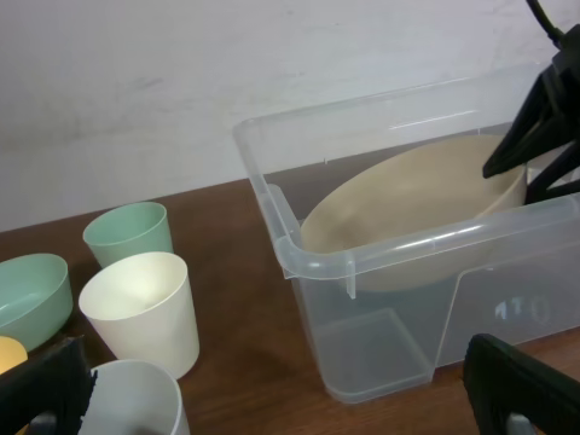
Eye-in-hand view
distance from camera to the spot at (193,39) ... 20.5 inches
real distance the spot at (489,375) to the spot at (163,181) ... 22.7 inches
sensor-to-spot at (364,366) distance ... 10.0 inches
the spot at (163,181) z distance from camera ... 23.8 inches
the spot at (168,103) depth value ... 21.7 inches
distance from camera to the spot at (144,48) ... 20.2 inches
